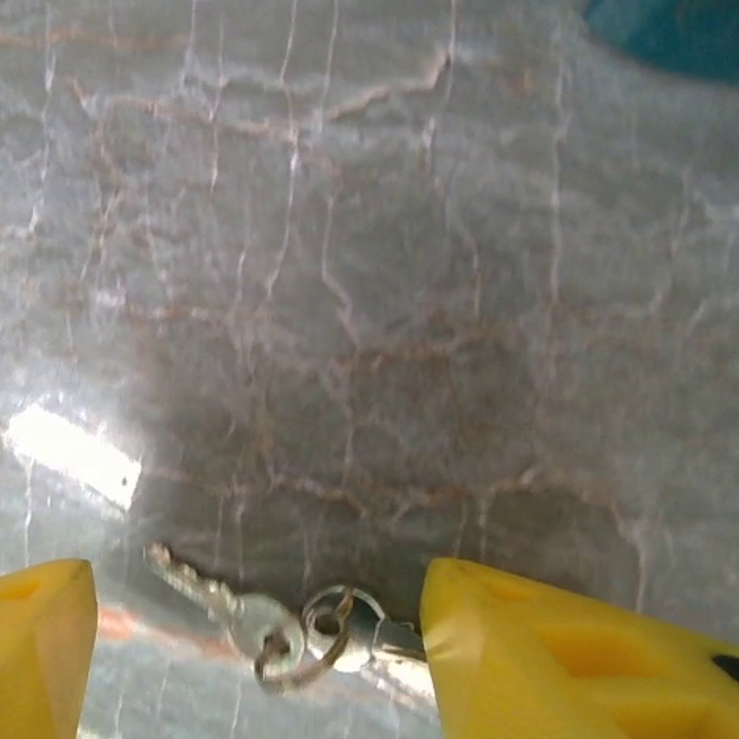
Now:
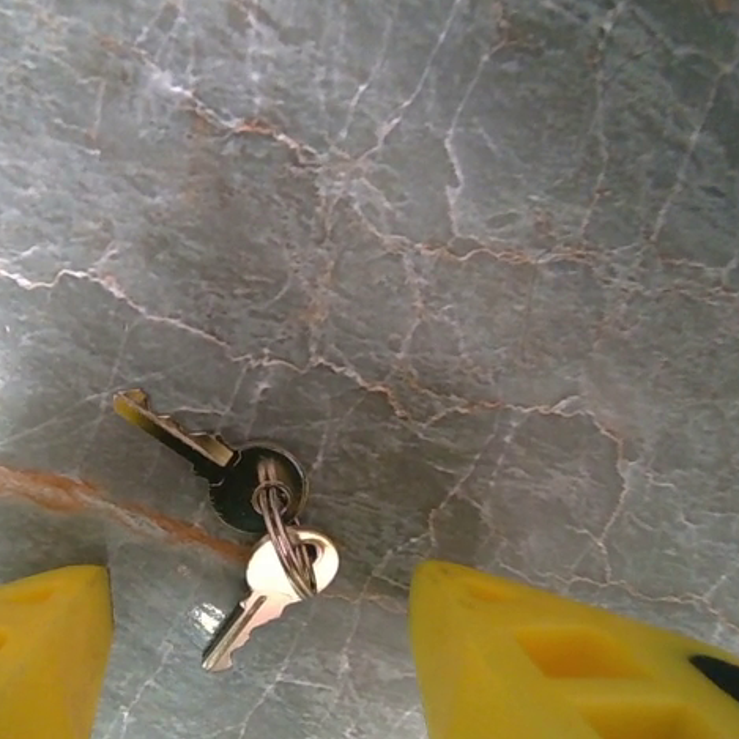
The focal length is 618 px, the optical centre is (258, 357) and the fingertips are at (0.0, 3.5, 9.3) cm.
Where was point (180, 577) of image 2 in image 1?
[221, 687]
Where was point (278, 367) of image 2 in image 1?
[248, 491]
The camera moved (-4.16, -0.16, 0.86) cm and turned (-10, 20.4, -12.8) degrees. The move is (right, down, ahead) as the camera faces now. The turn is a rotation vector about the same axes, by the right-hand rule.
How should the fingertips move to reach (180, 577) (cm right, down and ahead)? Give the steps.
In image 1: (221, 687)
Lens distortion: small
Without the rotation = (221, 687) rotated by (10, -20.4, 12.8) degrees = (-67, 544)
Disparity in x = -67 - 180 = -247 px
Pixels from centre = -67 - 258 = -325 px
Depth = (focal length × move right - pixels from centre × move ahead) / disparity = (618 × (-4.16) - (-325) × 0.86) / (-247) = (-2570.88 - (-279.5)) / (-247) = -2291.38 / (-247) = 9.3 cm
Right of the camera = (x - centre x) × depth / focal length = (180 - 258) × 9.3 / 618 = -1.2 cm
Down from the camera = (y - centre y) × depth / focal length = (577 - 357) × 9.3 / 618 = 3.3 cm
From the fingertips = (right, down, depth) - fingertips = (-1.2, 3.3, 9.3) - (0.0, 3.5, 9.3) = (-1.2, -0.2, 0.0) cm
If I closed now, would that point be between the fingertips? yes
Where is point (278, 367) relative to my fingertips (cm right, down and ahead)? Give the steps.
In image 1: (248, 491)
Lens distortion: small
Without the rotation = (248, 491) rotated by (10, -20.4, 12.8) degrees = (1, 355)
Disparity in x = 1 - 278 = -277 px
Pixels from centre = 1 - 258 = -257 px
Depth = (focal length × move right - pixels from centre × move ahead) / disparity = (618 × (-4.16) - (-257) × 0.86) / (-277) = (-2570.88 - (-221.02)) / (-277) = -2349.86 / (-277) = 8.5 cm
Right of the camera = (x - centre x) × depth / focal length = (278 - 258) × 8.5 / 618 = 0.3 cm
Down from the camera = (y - centre y) × depth / focal length = (367 - 357) × 8.5 / 618 = 0.1 cm
From the fingertips = (right, down, depth) - fingertips = (0.3, 0.1, 8.5) - (0.0, 3.5, 9.3) = (0.3, -3.4, -0.8) cm
If I closed now, would that point be between the fingertips? no
